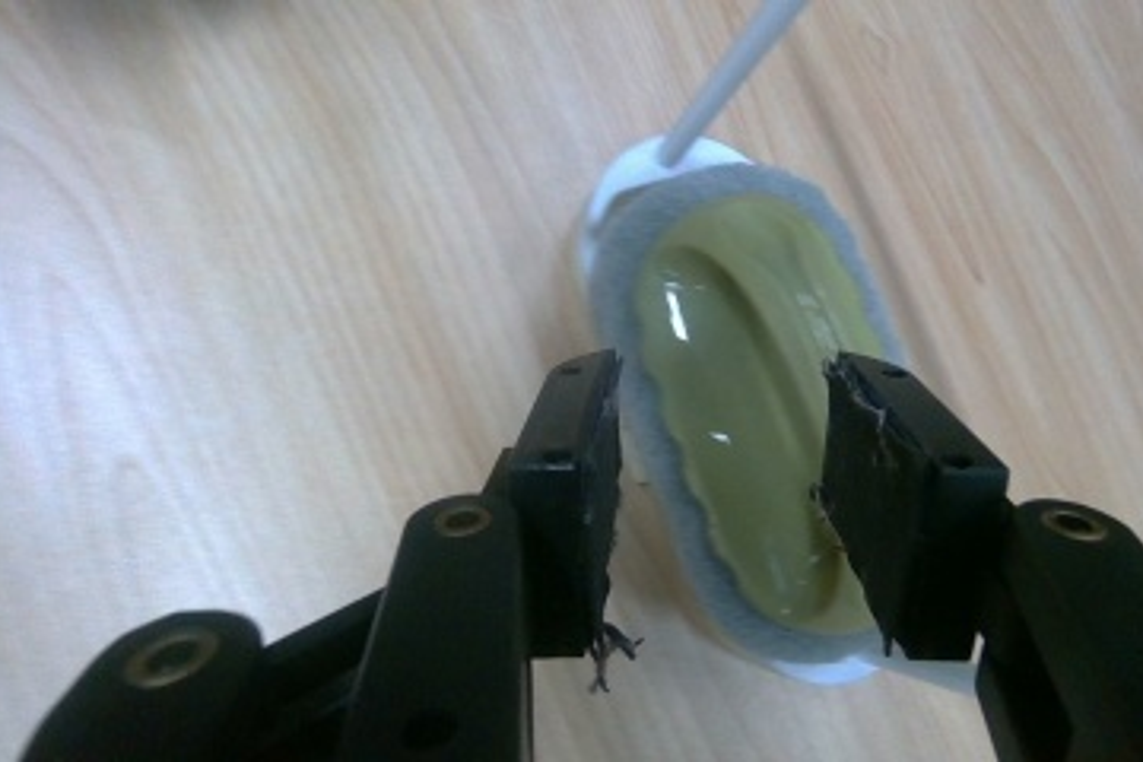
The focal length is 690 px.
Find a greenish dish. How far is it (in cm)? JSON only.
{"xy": [747, 296], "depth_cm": 17.1}
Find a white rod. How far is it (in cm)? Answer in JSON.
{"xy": [715, 87], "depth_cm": 17.7}
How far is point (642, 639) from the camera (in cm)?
20.5
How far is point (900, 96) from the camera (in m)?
0.273
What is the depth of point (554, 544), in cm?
7.6
